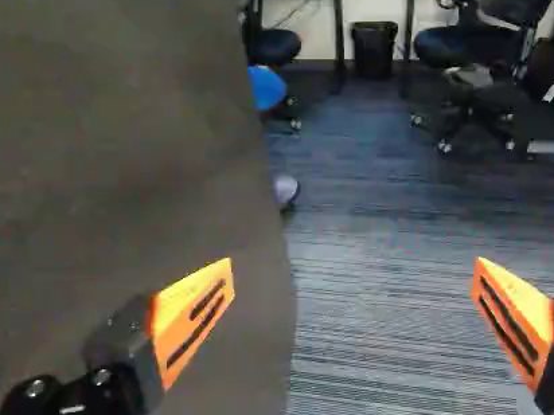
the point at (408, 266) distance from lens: 113.3 cm
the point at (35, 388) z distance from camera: 12.0 cm
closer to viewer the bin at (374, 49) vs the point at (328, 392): the point at (328, 392)
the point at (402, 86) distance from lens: 229.0 cm
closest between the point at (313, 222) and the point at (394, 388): the point at (394, 388)
